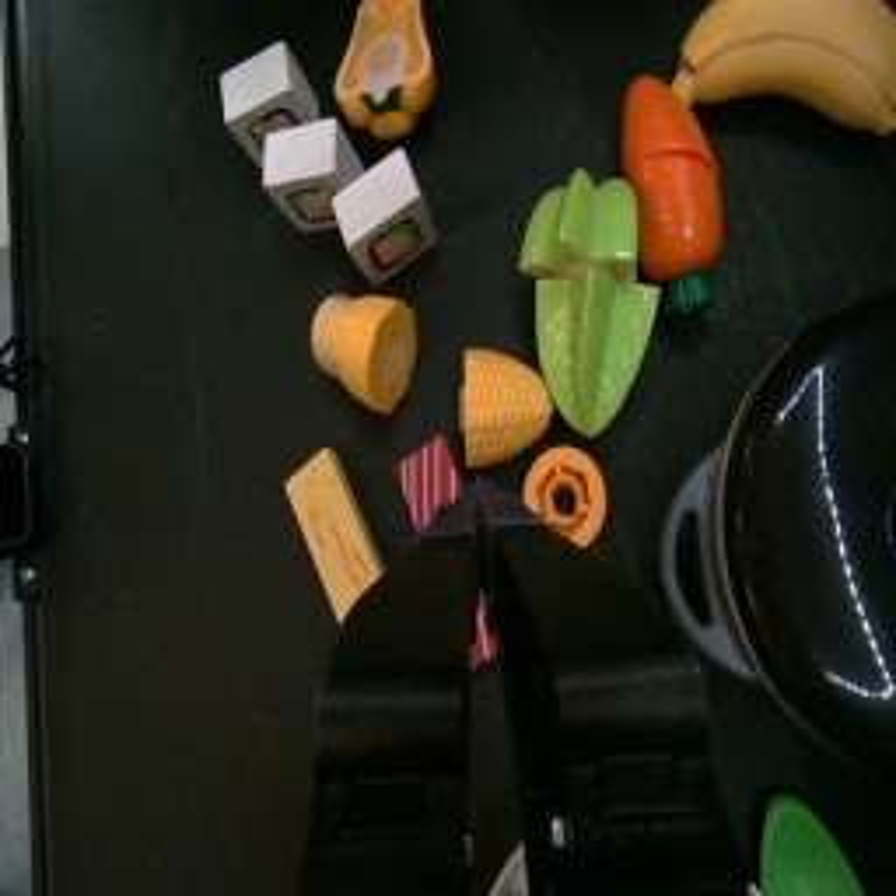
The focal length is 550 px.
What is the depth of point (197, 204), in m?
0.323
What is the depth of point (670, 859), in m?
0.063
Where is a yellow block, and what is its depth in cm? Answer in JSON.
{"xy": [337, 533], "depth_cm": 25.4}
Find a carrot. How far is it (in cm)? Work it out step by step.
Location: (666, 169)
Edge pixels: (630, 184), (716, 168)
Span in the image = sqrt((716 - 630)^2 + (184 - 168)^2) = 87 px
Real span: about 3.4 cm
Distance = focal length * real span / span in the image = 550 * 3.4 / 87 = 21.5 cm
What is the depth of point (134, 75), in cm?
35.6
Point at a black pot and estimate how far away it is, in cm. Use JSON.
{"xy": [813, 491], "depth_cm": 15.5}
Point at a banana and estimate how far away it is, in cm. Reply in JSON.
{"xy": [789, 50], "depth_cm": 22.0}
